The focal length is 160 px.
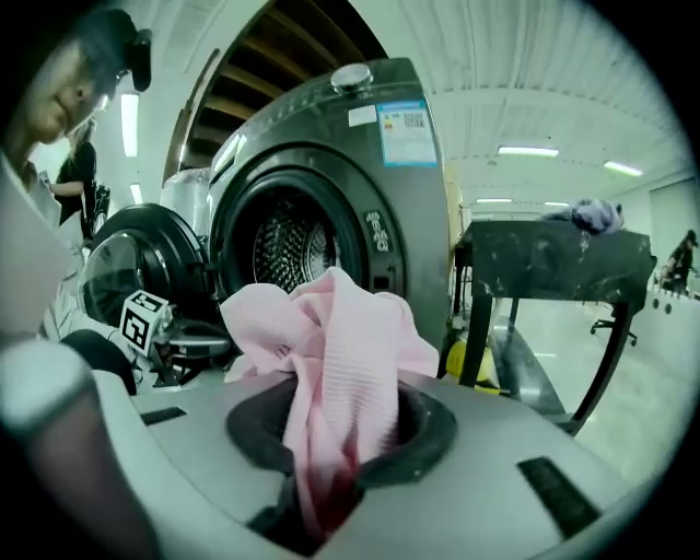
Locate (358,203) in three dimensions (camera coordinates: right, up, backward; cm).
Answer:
(1.5, 10.2, -20.2)

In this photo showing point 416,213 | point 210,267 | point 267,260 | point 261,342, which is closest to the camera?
point 261,342

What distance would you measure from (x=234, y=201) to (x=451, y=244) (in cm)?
42.5

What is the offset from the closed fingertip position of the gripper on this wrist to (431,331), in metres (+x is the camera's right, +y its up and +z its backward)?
(0.117, -0.012, -0.089)

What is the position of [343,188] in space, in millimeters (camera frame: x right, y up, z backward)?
(-4, 127, -206)

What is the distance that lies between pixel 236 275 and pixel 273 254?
0.244 metres

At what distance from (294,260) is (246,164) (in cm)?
49.1

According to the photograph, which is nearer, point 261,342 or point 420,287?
point 261,342

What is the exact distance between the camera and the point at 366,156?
17.8cm

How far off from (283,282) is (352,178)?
565 millimetres

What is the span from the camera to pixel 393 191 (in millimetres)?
177

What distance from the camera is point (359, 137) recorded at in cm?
17.5

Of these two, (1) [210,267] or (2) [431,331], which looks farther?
(1) [210,267]

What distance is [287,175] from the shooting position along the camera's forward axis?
9.43 inches

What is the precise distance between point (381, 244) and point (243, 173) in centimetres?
32.7

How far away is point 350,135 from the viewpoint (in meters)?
0.178

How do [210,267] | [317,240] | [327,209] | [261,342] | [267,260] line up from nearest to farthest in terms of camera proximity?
[261,342]
[327,209]
[210,267]
[267,260]
[317,240]

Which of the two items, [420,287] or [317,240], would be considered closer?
[420,287]

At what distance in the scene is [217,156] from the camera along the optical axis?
13.44 inches

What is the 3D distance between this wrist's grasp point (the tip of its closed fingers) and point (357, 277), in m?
0.133

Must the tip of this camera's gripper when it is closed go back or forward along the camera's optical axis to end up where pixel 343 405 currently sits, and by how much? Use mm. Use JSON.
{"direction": "back", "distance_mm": 26}

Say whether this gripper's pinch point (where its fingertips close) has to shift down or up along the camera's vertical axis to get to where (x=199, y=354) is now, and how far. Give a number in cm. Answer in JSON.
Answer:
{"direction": "down", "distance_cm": 6.2}

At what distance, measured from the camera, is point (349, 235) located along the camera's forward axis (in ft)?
0.714

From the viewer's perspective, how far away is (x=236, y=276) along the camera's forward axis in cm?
38.9

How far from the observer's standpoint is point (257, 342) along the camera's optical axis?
98 millimetres

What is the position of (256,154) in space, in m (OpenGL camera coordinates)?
(-0.173, 0.244, -0.246)

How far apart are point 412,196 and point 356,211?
0.243ft
